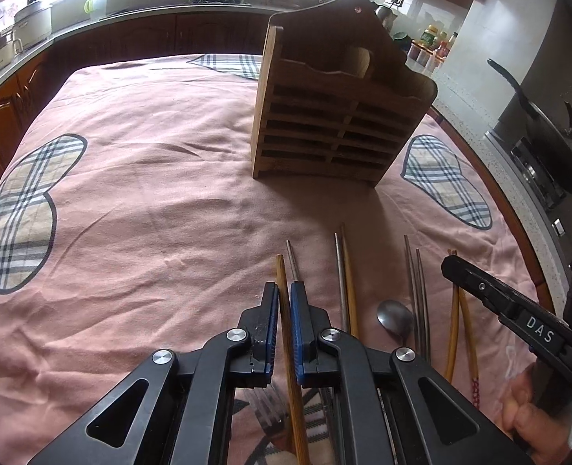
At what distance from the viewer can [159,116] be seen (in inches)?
9.64

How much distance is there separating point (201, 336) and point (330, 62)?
0.244 meters

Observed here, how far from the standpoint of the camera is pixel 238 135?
252mm

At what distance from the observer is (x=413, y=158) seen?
320 mm

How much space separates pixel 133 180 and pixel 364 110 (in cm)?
21.2

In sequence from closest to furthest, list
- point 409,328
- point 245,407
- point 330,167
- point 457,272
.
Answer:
point 245,407
point 457,272
point 409,328
point 330,167

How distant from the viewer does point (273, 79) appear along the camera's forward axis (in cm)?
14.4

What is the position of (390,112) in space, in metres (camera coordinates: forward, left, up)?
(0.176, -0.090, 0.102)

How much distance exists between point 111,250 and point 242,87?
29.4 cm

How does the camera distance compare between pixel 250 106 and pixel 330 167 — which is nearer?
pixel 330 167

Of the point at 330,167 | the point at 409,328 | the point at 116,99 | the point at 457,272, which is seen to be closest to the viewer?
the point at 457,272

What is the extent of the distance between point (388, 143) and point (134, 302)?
0.252 m

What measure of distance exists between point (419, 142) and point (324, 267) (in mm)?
323

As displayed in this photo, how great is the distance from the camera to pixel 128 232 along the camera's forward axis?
161mm

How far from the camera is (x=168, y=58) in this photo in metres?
0.355

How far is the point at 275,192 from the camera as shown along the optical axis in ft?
0.717

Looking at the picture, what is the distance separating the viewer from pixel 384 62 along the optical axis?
0.181 metres

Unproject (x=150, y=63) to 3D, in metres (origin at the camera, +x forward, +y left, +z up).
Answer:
(0.332, 0.264, 0.328)

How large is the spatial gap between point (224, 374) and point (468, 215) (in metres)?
0.362

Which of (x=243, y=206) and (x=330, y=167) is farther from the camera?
(x=330, y=167)

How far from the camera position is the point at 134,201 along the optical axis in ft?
0.576

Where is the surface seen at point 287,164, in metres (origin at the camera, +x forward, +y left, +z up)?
(0.218, -0.002, 0.063)

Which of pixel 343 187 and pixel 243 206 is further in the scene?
pixel 343 187
